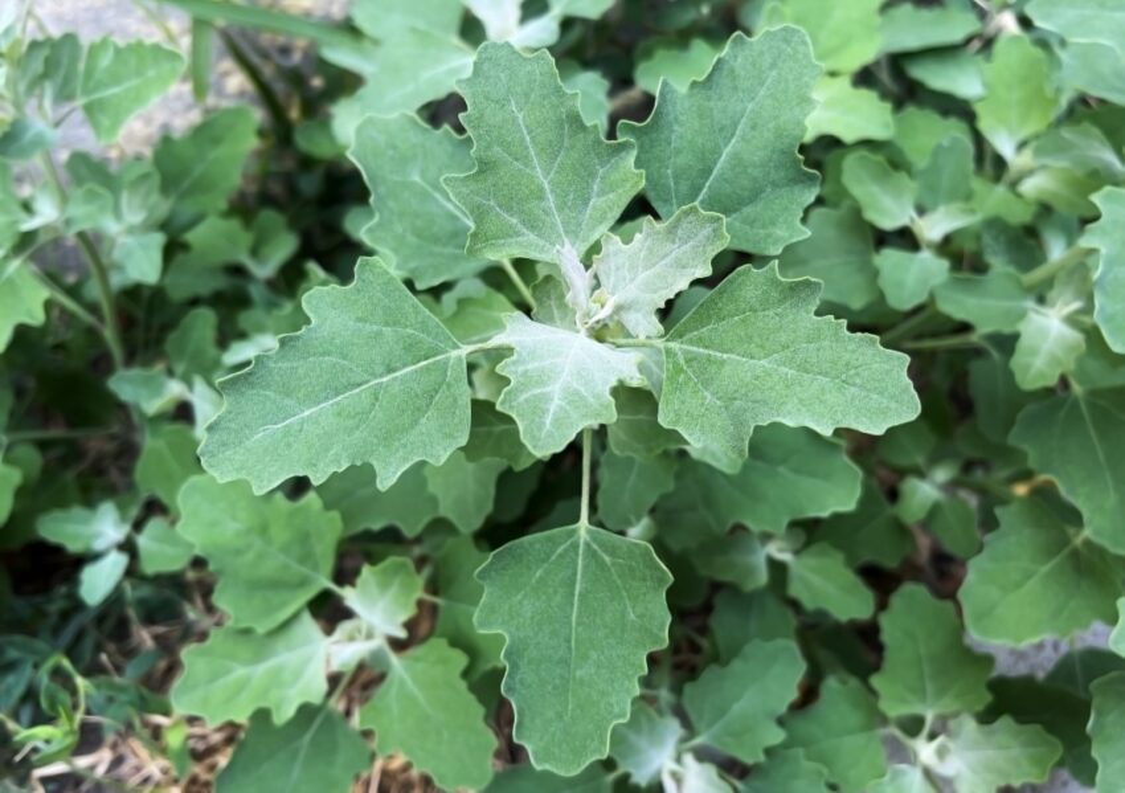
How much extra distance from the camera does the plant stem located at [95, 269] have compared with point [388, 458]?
It's 104 millimetres deeper.
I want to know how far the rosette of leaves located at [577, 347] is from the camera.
The camera is 243 millimetres from the rosette of leaves located at [577, 347].
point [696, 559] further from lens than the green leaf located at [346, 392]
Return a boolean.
True
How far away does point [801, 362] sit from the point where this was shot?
Roughly 228 millimetres from the viewpoint.
